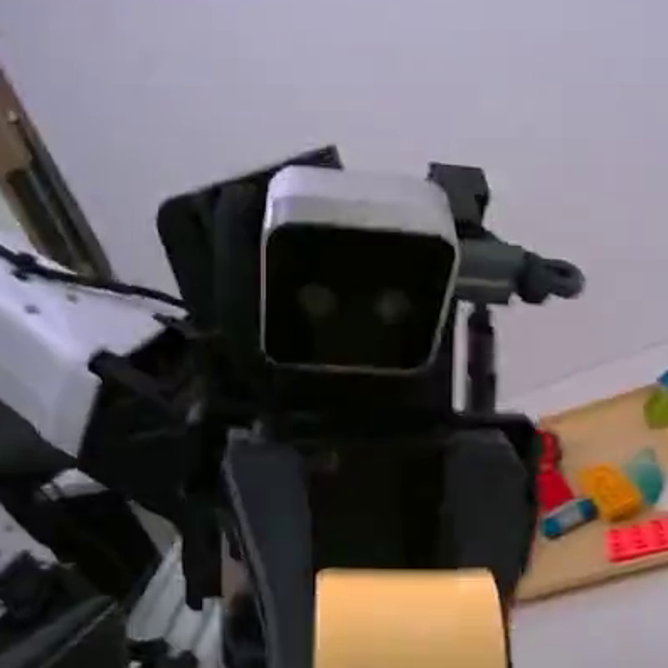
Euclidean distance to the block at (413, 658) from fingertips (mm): 12
